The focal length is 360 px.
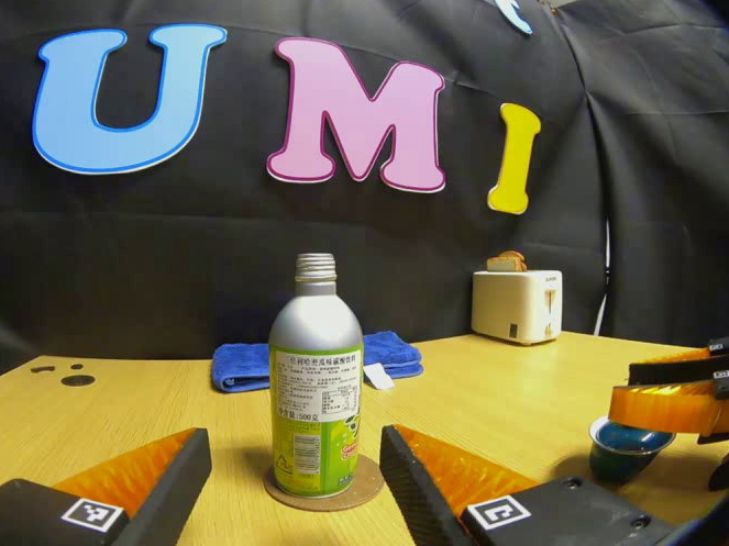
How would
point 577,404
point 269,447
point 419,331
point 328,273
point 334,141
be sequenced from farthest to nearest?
1. point 419,331
2. point 334,141
3. point 577,404
4. point 269,447
5. point 328,273

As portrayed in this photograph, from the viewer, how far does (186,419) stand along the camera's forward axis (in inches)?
11.87

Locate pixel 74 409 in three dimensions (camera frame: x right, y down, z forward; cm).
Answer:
(-31.0, 17.8, 26.1)

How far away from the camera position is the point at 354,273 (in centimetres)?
58.3

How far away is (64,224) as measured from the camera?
35.4cm

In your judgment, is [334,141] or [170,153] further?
[334,141]

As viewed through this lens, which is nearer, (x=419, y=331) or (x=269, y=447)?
(x=269, y=447)

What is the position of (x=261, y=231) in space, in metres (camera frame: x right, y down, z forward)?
(-0.150, -0.070, 0.494)

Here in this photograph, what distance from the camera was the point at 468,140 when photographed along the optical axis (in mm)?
634

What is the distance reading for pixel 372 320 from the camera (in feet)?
2.035

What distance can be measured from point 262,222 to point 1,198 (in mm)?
419

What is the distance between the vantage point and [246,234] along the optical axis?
0.485 meters

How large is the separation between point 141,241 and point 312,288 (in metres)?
0.358

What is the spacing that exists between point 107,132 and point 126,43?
18.4cm

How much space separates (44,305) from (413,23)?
890mm

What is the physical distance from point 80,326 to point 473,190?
0.753 meters

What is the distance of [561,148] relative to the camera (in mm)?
745

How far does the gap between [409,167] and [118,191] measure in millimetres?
461

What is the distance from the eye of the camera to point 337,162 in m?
0.517

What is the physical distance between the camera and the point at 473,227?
26.81 inches

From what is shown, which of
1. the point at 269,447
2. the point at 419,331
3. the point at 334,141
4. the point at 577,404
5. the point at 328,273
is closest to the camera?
the point at 328,273

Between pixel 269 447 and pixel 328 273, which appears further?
pixel 269 447

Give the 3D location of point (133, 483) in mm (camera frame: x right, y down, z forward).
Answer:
(-70, 80, 76)
